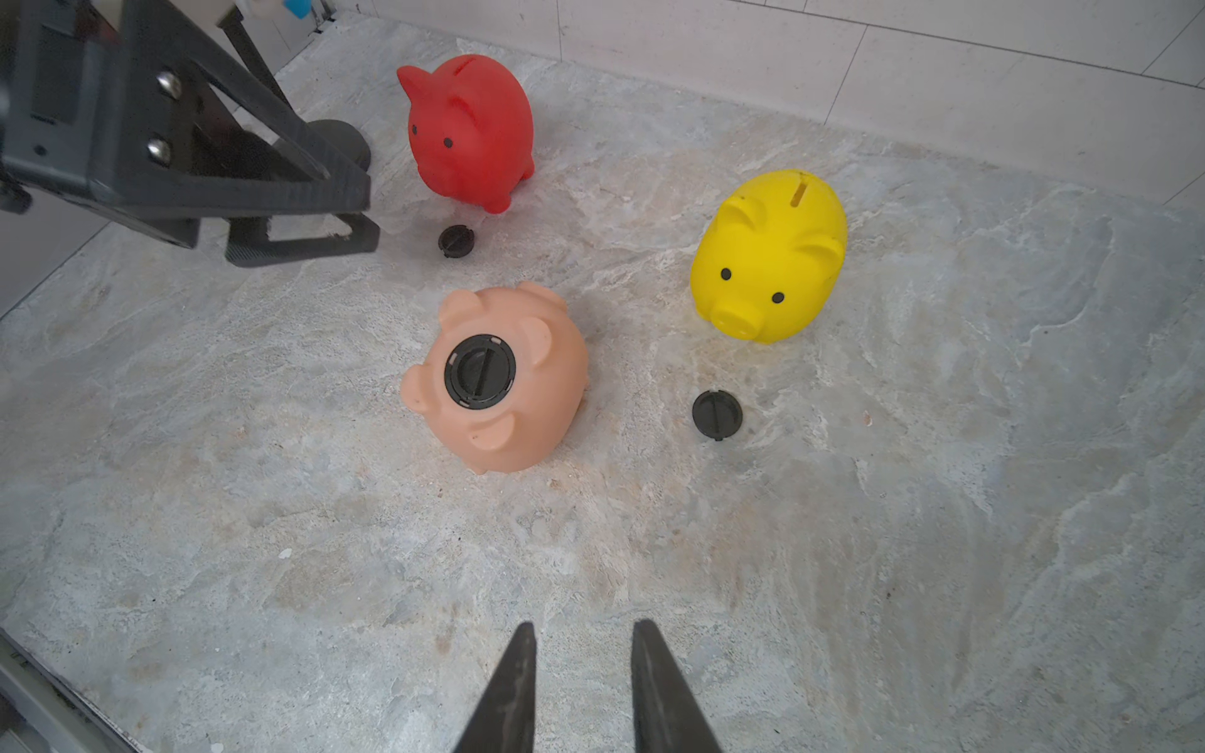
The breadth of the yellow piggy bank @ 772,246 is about 0.090 m.
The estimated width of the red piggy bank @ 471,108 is 0.111 m.
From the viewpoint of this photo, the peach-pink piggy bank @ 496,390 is 0.247 m away.
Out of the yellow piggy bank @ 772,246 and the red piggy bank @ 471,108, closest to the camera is the yellow piggy bank.
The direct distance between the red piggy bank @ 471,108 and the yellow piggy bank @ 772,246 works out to 0.263 m.
